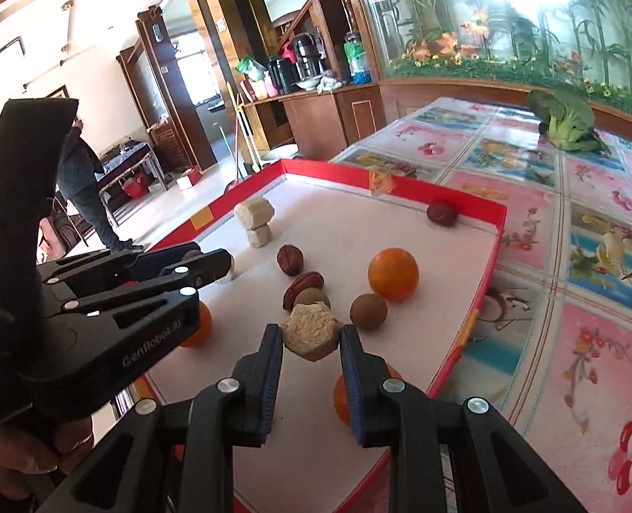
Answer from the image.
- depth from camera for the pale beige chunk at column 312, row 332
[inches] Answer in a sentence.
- The pale beige chunk at column 312, row 332 has a depth from the camera of 4.5 in.
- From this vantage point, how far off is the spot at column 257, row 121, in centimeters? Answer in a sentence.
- The range from the camera to the spot at column 257, row 121 is 189.7 cm.
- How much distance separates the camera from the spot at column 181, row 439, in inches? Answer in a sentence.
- The spot at column 181, row 439 sits 2.4 in from the camera.
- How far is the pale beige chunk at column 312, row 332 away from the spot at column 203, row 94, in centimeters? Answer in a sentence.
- The spot at column 203, row 94 lies at a distance from the pale beige chunk at column 312, row 332 of about 490.5 cm.
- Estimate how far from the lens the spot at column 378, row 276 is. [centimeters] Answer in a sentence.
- The camera sees the spot at column 378, row 276 at a depth of 16.2 cm.
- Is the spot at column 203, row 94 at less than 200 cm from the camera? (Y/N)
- N.
